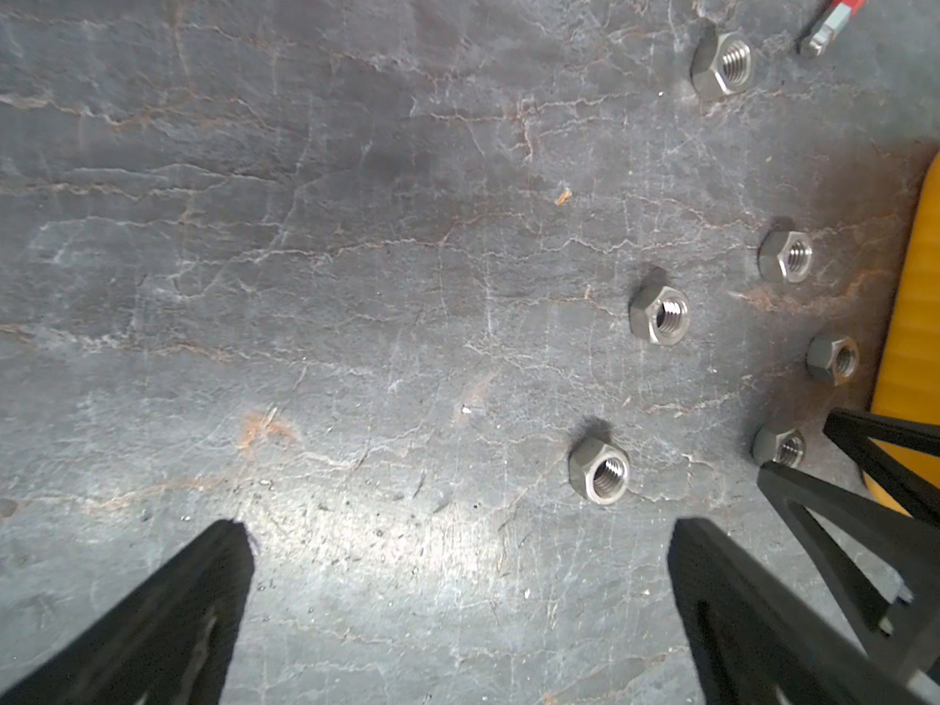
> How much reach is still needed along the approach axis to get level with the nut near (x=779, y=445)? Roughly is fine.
0.11 m
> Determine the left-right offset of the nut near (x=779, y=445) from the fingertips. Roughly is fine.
right by 0.17 m
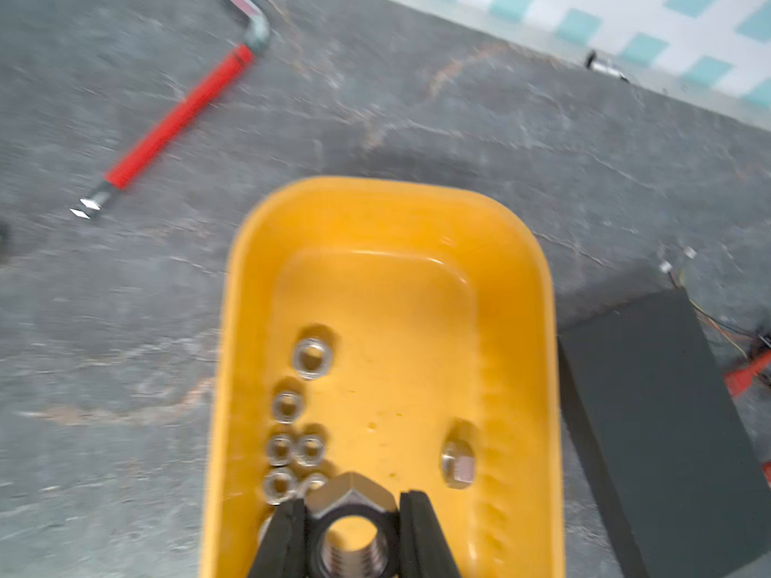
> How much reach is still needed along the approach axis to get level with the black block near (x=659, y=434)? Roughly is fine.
0.12 m
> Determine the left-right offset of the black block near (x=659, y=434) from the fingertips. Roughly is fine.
right by 0.19 m
